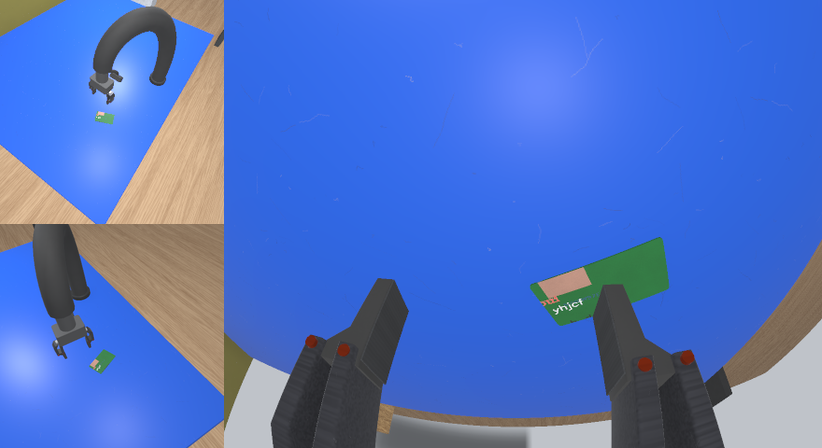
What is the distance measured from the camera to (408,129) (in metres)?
0.108

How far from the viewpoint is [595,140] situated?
11.1 cm

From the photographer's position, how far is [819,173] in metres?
0.110

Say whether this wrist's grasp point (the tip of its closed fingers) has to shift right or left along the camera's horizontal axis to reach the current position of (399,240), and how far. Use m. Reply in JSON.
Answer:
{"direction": "left", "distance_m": 0.060}

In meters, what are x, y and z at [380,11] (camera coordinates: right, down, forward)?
(-0.058, -0.086, 0.075)

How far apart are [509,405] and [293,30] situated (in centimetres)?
44.4

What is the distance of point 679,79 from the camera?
9.2cm

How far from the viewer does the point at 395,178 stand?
0.122m

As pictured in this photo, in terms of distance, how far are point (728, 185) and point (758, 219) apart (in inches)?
1.95

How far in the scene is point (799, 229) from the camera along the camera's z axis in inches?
5.51

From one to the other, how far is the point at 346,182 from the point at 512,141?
9.1 centimetres

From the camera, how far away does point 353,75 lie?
9.0cm

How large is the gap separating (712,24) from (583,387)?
0.355 metres

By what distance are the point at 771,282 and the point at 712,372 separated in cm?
23.1

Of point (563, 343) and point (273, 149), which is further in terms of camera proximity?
point (563, 343)

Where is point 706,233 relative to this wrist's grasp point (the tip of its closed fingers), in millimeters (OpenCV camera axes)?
(124, -24, 41)

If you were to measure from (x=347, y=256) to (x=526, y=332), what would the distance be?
14.2cm

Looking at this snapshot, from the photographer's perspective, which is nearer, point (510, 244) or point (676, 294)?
point (510, 244)

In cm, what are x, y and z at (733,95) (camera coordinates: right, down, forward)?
(10.1, -6.2, 9.2)

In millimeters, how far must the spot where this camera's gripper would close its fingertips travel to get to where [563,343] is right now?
139

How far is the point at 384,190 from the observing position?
0.126m

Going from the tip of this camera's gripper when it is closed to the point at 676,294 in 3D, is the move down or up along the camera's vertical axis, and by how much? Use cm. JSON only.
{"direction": "down", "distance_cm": 2.3}

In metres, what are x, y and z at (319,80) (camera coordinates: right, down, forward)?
(-0.095, -0.067, 0.089)

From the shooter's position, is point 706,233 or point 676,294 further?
point 676,294

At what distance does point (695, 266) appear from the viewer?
159mm
